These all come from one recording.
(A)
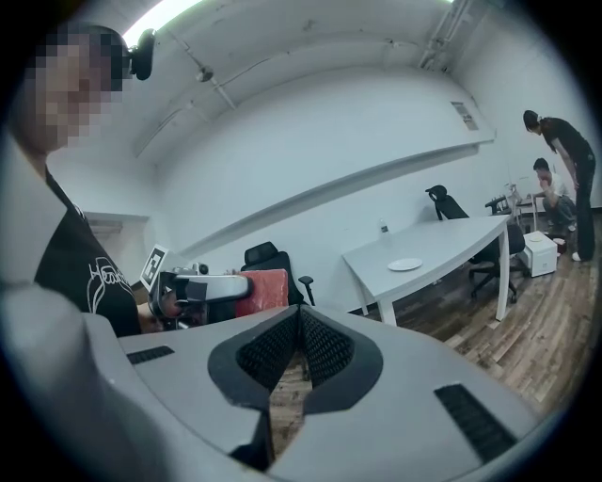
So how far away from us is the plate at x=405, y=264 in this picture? Estimated at 0.59 metres.
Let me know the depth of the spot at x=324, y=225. Depth: 1.50 metres.
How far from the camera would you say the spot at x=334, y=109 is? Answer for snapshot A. It's 1.29 metres away.
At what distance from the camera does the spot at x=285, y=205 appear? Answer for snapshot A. 1.54 metres.
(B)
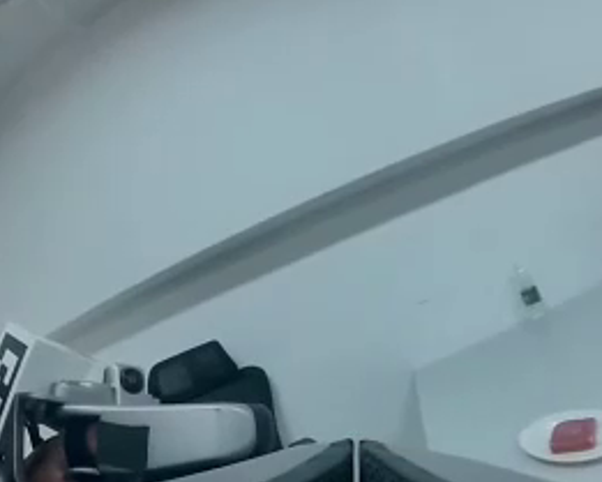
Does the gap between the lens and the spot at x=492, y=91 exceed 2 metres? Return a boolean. False
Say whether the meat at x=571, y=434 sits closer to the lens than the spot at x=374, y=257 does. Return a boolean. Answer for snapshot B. True
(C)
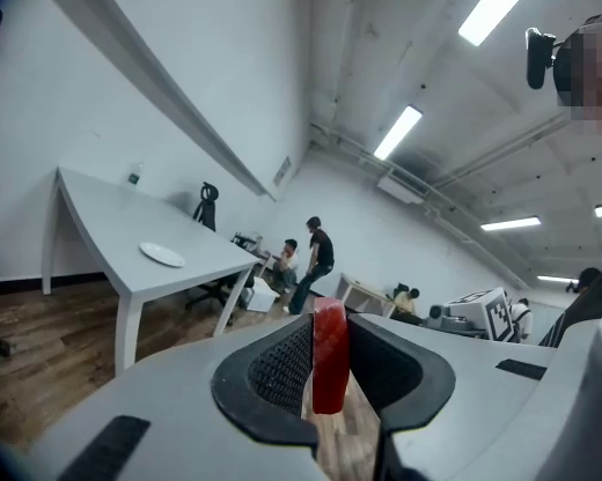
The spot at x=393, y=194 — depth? Somewhere near 3.60 metres.
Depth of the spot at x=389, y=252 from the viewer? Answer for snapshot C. Close to 3.72 metres.
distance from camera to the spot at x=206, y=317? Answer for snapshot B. It's 1.46 metres away.
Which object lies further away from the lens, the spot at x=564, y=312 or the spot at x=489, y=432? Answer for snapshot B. It's the spot at x=564, y=312.
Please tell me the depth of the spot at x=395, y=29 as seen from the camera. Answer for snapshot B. It's about 1.31 metres away.
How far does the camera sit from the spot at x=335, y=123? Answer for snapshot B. Its depth is about 1.31 metres.
